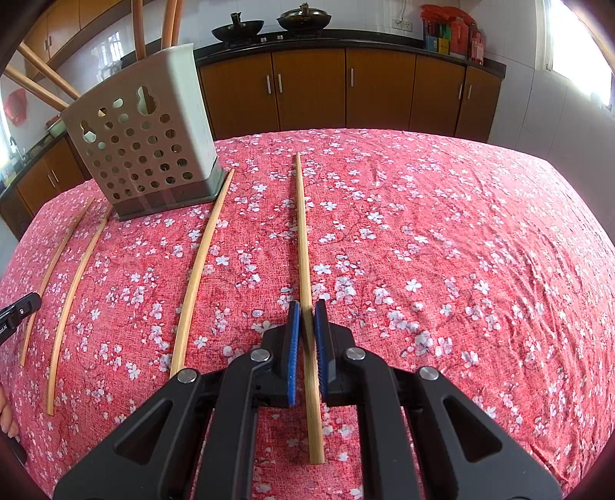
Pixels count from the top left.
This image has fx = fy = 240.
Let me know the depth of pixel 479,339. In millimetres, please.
around 109 millimetres
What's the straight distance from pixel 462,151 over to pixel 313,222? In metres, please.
around 0.269 metres
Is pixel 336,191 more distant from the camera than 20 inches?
no
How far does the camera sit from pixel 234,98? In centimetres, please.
around 104.1 centimetres
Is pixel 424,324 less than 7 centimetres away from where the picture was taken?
no
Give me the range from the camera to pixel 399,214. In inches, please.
around 7.2 inches
